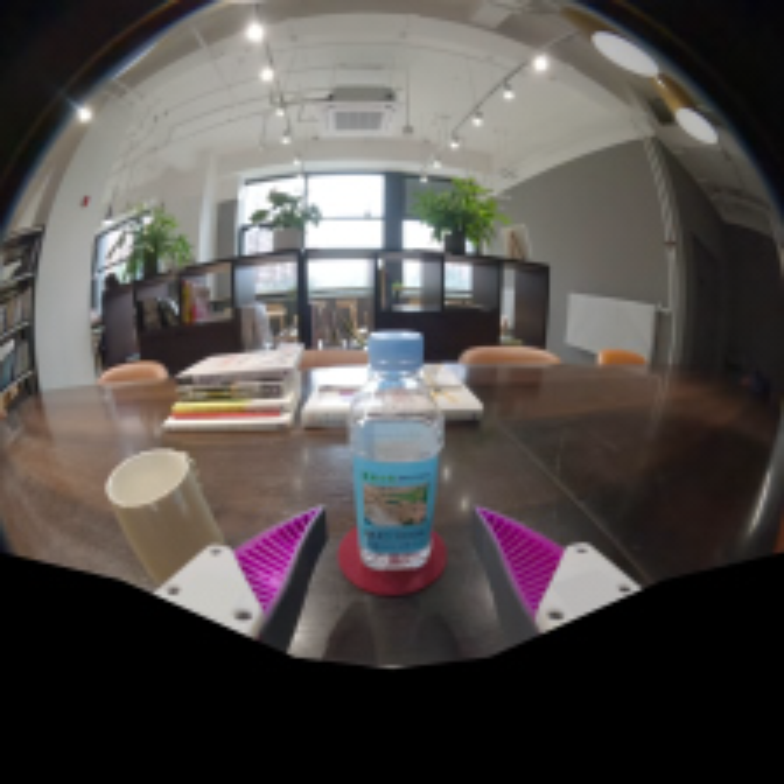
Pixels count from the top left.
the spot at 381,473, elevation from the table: 10 cm
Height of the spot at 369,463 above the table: 11 cm
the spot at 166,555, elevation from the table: 5 cm
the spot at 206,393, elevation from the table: 5 cm
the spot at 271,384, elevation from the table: 6 cm
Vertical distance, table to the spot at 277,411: 2 cm
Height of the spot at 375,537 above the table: 5 cm
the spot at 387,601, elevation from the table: 0 cm
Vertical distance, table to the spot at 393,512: 7 cm
